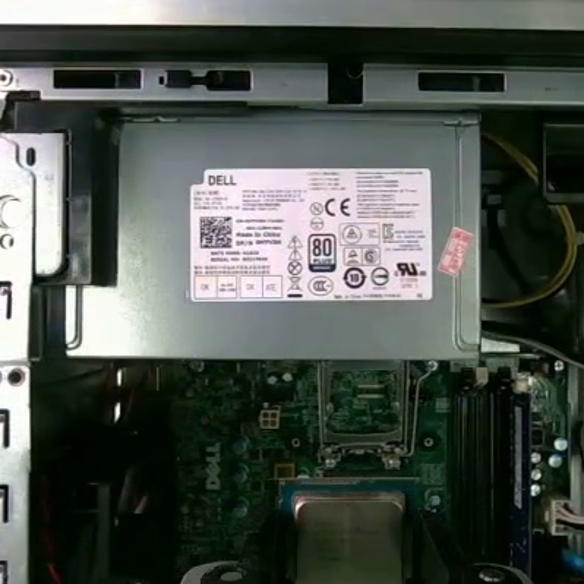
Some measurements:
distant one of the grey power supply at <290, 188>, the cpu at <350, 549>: grey power supply
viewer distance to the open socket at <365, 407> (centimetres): 32.8
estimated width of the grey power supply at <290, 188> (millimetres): 107
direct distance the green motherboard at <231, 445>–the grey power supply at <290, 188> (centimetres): 17.9
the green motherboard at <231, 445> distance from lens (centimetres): 31.9
